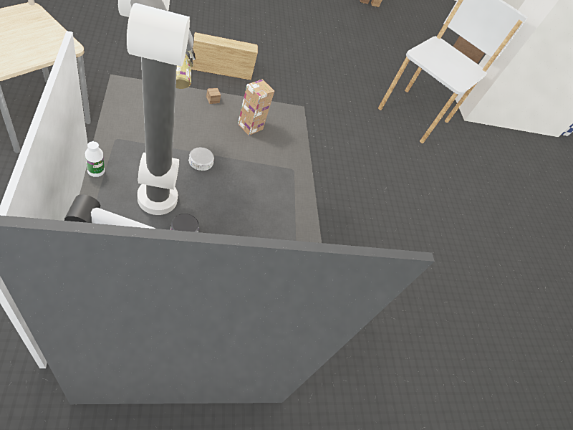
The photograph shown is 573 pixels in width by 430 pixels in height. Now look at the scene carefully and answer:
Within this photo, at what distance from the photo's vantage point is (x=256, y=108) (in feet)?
5.245

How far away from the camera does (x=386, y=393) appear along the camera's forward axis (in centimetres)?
195.3

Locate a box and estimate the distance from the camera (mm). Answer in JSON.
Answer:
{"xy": [255, 107], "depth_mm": 1596}

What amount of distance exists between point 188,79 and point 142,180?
0.334m

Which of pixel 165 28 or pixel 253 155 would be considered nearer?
pixel 165 28

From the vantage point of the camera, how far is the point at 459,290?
239.3cm

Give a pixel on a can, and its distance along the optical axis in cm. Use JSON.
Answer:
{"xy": [185, 223], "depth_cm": 136.4}

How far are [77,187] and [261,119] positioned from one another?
2.831ft

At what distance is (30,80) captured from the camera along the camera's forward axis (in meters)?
2.447

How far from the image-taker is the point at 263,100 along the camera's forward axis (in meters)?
1.589

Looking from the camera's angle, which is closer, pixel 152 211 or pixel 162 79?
pixel 162 79

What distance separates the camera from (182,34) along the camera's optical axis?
831mm

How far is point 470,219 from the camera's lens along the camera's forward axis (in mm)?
2736

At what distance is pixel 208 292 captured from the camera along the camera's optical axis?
92.3 centimetres

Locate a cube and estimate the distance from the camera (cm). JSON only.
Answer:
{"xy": [213, 95], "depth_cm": 172.1}

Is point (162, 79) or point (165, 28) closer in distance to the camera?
point (165, 28)

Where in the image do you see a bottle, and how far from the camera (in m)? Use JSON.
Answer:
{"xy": [94, 160], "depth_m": 1.356}

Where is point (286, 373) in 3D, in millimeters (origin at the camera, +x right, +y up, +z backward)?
(-1, -527, -1466)

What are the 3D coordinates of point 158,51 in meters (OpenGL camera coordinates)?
(-0.244, 0.312, -0.842)

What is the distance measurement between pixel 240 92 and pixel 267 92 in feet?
4.401

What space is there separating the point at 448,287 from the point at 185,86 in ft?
5.769
